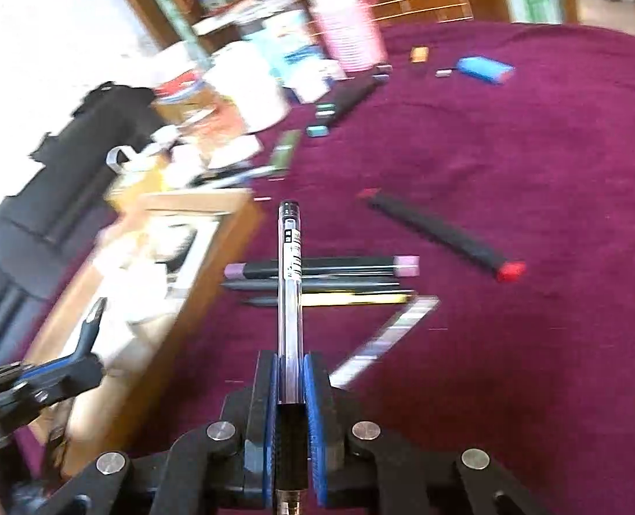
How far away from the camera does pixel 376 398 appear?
0.200m

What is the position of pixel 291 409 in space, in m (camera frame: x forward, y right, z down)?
(0.108, -0.008, 0.049)

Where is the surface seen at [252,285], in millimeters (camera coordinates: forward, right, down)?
(284, -52, 23)

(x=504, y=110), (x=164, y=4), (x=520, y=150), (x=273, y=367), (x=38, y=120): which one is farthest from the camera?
(x=164, y=4)

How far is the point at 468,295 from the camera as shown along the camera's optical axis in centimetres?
22.0

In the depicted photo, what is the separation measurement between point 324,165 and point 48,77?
161.5cm

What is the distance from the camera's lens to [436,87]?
1.322ft

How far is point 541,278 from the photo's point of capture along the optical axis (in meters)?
0.204

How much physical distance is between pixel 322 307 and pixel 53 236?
1.239 metres

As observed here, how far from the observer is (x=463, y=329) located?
20.7cm

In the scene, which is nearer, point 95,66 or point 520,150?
point 520,150

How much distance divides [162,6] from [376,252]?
71.45 inches

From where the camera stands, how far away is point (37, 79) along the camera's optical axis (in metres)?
1.086

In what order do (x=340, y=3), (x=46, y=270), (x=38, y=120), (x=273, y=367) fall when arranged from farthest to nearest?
(x=38, y=120) → (x=46, y=270) → (x=340, y=3) → (x=273, y=367)

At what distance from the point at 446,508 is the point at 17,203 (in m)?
1.453

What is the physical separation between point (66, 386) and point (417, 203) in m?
0.284

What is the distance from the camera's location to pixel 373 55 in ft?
1.606

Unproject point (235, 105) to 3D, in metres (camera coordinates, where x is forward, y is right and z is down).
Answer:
(0.458, -0.111, -0.215)

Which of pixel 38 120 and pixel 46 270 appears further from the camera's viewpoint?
pixel 38 120

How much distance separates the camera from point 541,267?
20.9cm

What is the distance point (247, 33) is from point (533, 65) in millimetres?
422

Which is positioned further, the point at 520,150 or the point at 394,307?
the point at 520,150

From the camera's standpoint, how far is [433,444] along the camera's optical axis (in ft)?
0.555
